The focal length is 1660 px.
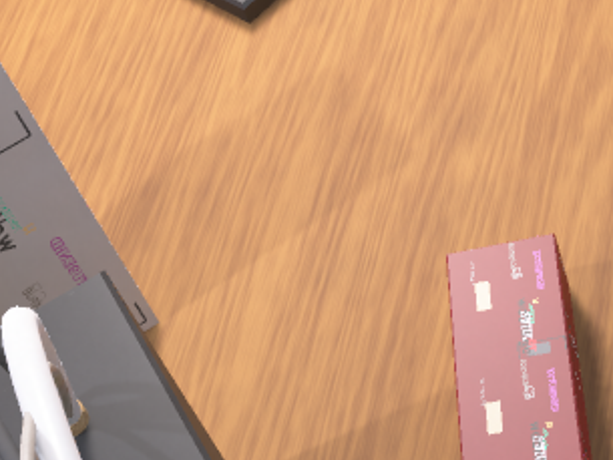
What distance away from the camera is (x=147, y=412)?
1.773ft

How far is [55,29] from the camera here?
0.925 meters

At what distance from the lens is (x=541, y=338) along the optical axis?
650 mm

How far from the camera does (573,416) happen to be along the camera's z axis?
0.623 meters

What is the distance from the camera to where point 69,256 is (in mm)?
716

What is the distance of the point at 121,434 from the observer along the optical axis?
1.764ft

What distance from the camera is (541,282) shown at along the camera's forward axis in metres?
0.668
